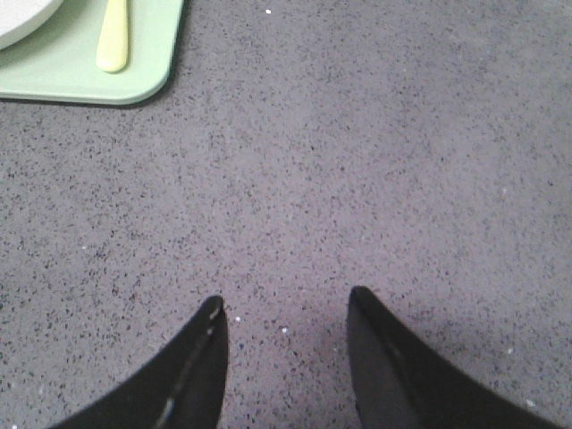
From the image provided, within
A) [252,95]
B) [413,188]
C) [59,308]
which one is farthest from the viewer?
[252,95]

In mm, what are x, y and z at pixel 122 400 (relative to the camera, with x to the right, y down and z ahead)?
(-25, 31, 70)

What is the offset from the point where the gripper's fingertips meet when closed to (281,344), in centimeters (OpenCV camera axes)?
(-0.4, 4.8, 13.4)

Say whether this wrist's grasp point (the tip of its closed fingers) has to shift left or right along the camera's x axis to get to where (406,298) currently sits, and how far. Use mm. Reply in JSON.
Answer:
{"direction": "right", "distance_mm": 71}

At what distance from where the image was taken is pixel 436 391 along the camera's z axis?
69 millimetres

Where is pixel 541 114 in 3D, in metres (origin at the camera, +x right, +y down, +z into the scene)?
(0.197, -0.068, 0.340)

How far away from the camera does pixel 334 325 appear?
0.845ft

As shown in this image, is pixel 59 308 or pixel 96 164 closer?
pixel 59 308

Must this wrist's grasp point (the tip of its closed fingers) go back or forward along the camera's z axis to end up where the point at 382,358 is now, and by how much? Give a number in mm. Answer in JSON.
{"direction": "back", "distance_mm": 34}

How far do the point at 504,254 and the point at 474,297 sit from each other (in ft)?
0.125

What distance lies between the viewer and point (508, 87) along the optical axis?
0.351 metres

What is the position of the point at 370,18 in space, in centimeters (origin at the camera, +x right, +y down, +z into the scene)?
(7.5, -15.9, 37.9)

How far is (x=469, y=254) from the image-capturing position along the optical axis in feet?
0.929

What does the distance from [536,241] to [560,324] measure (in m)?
0.054

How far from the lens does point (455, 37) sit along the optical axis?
37.4cm

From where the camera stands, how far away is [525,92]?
350 millimetres

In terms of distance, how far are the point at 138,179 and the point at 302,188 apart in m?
0.111

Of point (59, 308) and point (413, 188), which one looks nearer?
point (59, 308)

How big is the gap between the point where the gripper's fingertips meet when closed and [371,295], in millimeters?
23

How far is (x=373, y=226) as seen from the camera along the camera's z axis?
28.8 cm

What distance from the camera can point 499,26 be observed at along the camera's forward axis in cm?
38.3

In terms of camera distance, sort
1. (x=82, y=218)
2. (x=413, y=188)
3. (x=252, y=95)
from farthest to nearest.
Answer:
(x=252, y=95)
(x=413, y=188)
(x=82, y=218)

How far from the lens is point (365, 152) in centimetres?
31.5

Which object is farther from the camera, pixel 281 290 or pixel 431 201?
pixel 431 201

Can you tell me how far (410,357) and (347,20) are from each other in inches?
13.83

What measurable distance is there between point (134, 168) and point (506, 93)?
287 mm
